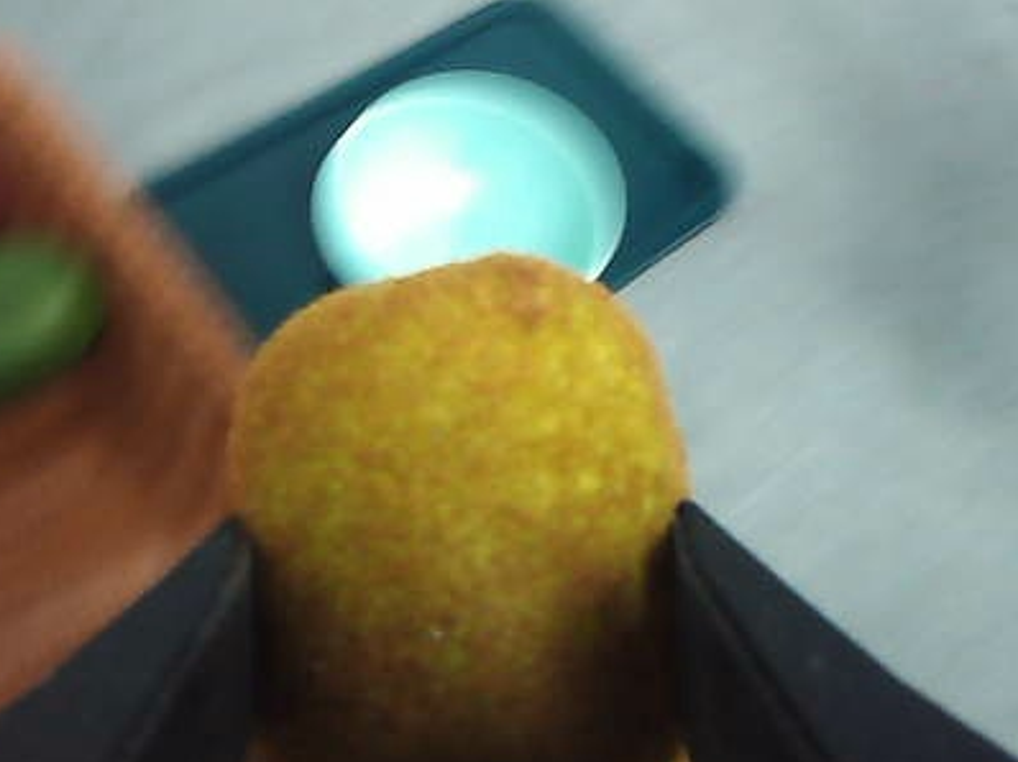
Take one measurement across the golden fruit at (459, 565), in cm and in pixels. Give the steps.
True size ≈ 3.6 cm
Edge pixels: (262, 565), (650, 565)
Apparent size = 650 - 262 = 388 px
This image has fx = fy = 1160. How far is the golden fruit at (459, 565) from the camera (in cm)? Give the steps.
Depth = focal length × true size / apparent size = 1160 × 3.6 / 388 = 10.8 cm
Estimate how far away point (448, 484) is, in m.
0.10
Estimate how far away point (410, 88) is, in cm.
57.4
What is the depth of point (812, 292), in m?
0.55
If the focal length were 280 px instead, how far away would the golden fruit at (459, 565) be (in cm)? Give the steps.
Depth = focal length × true size / apparent size = 280 × 3.6 / 388 = 2.6 cm
